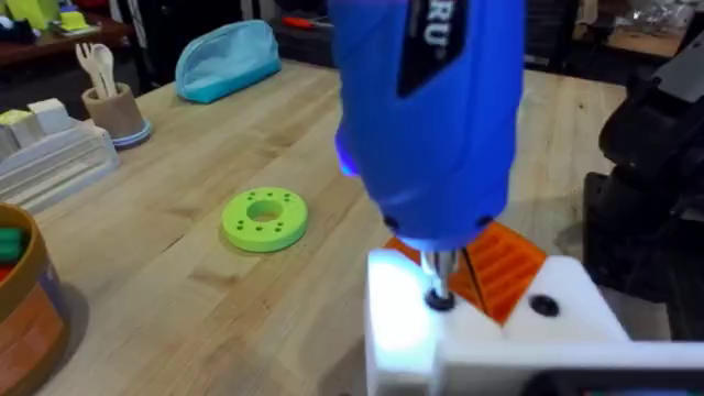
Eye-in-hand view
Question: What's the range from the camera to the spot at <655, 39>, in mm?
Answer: 1425

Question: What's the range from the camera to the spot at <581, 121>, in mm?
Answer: 650

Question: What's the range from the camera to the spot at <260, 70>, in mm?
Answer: 730

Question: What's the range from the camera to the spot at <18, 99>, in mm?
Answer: 2342

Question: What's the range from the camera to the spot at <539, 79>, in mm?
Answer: 795

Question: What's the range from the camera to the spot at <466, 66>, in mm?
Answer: 77

